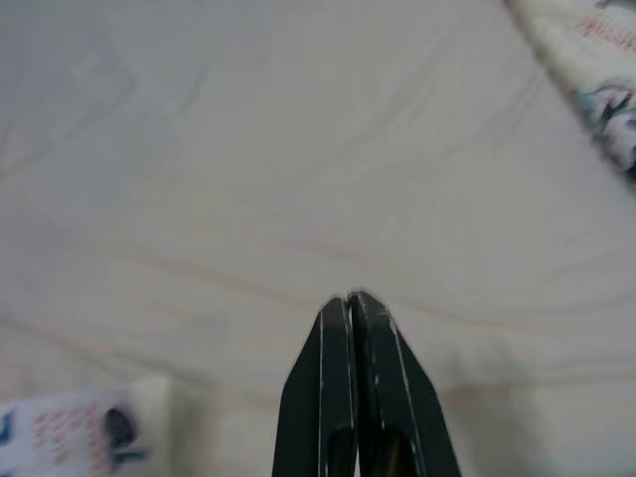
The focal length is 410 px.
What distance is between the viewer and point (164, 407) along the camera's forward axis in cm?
38.2

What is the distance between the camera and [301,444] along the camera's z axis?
6.4 centimetres

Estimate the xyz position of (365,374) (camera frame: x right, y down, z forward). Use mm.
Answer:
(8, 26, 77)

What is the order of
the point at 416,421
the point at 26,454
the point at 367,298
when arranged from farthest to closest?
the point at 26,454 → the point at 367,298 → the point at 416,421

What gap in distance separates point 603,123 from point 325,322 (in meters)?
0.696

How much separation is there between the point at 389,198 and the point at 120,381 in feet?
1.243

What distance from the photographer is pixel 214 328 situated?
43.6 cm

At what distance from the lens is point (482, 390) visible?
1.377ft

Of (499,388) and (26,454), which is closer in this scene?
(26,454)

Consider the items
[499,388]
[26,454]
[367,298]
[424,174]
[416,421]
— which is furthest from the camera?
[424,174]

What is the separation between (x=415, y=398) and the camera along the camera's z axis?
0.229ft

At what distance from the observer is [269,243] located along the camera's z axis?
0.495m

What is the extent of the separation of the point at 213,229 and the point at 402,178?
265 mm

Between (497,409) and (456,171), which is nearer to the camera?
(497,409)

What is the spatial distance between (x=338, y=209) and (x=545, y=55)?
0.505 metres

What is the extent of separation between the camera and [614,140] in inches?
23.45

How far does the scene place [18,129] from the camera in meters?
0.556

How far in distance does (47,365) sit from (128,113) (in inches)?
14.18

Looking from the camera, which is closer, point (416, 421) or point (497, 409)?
point (416, 421)

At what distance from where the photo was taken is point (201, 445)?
375 millimetres

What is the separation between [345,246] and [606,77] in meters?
0.509

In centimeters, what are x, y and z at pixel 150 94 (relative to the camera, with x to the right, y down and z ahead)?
(-26.4, -21.6, 60.8)

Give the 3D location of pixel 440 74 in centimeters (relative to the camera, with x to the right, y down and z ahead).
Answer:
(19.9, -27.7, 68.4)
